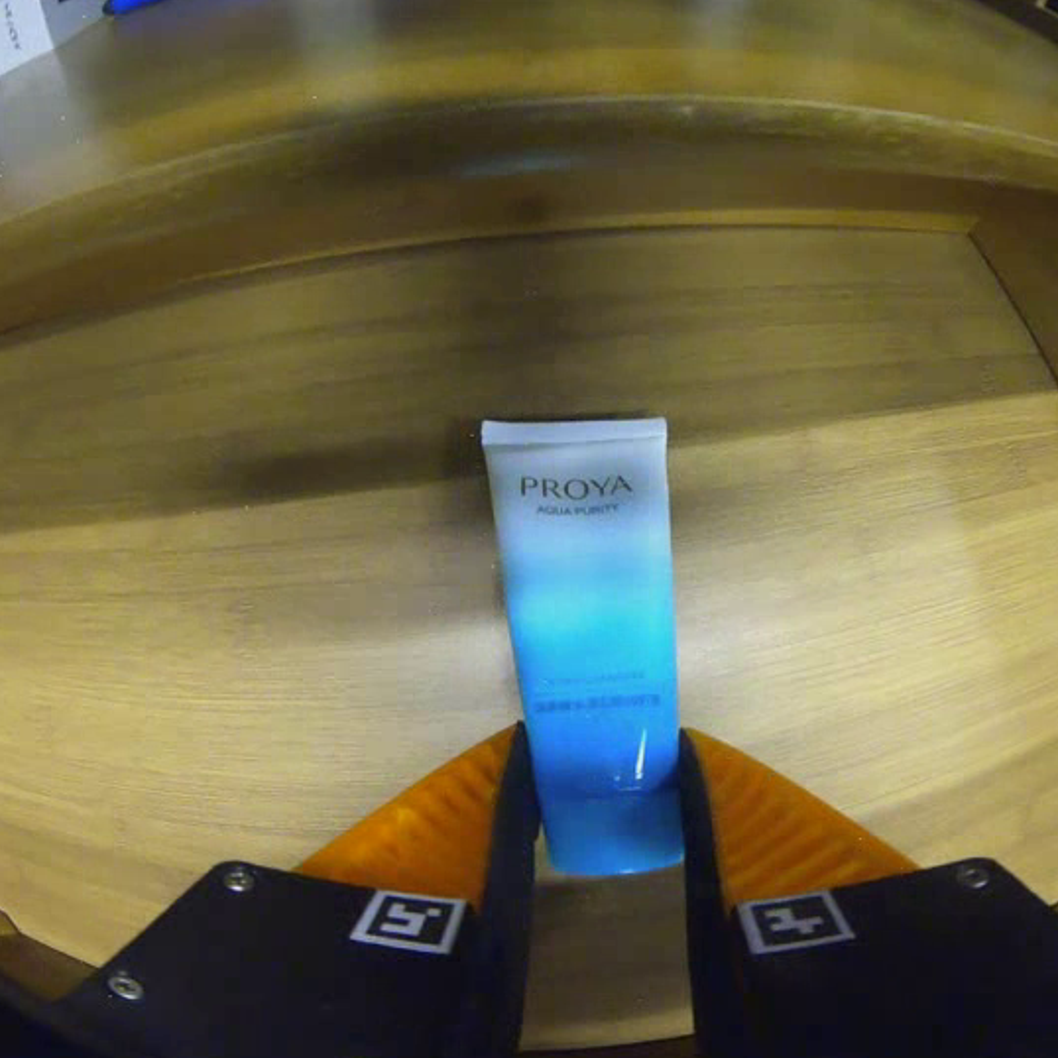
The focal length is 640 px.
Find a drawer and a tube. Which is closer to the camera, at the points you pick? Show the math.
Drawer: pixel (113, 618), depth: about 15.3 cm
Tube: pixel (588, 618), depth: about 12.4 cm
Depths: 12.4 < 15.3
Answer: tube
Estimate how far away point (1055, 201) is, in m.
0.187
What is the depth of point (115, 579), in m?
0.160
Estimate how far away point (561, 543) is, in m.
0.123
